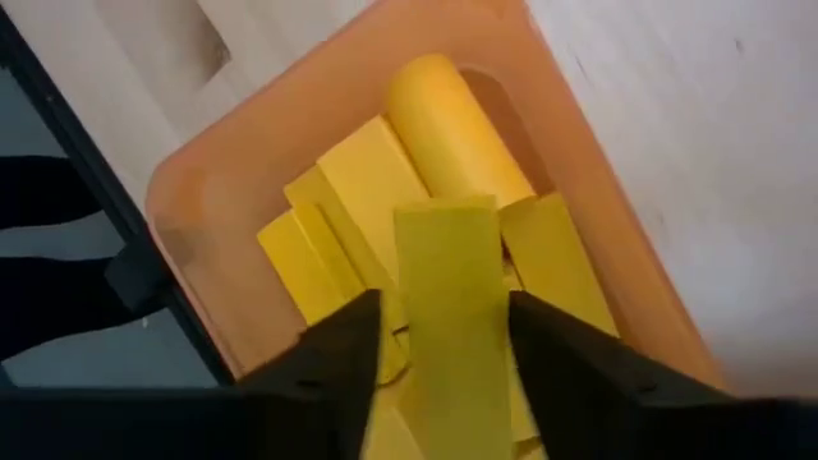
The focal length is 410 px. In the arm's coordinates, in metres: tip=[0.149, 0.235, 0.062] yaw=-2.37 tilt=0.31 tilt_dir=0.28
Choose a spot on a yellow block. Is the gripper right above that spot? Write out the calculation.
Yellow block: at (445, 371)
Where the gripper would land: (450, 302)
Error right in the picture ≈ 0.001 m
Error up in the picture ≈ -0.012 m
Picture right, in the arm's axes = (cos(yaw), sin(yaw)) = (cos(-2.37), sin(-2.37)) = (-0.717, -0.697)
Picture up, in the arm's axes = (-sin(yaw), cos(yaw)) = (0.697, -0.717)
Move = error right × picture right + error up × picture up = 0.001 × (-0.717, -0.697) + (-0.012) × (0.697, -0.717) = (-0.009, 0.008) m
New position = tip + move = (0.149, 0.235) + (-0.009, 0.008) = (0.140, 0.243) m
Length of the move = √((-0.009)² + 0.008²) = 0.012 m
Lined up (within 0.02 m)? 0.012 < 0.02, so yes
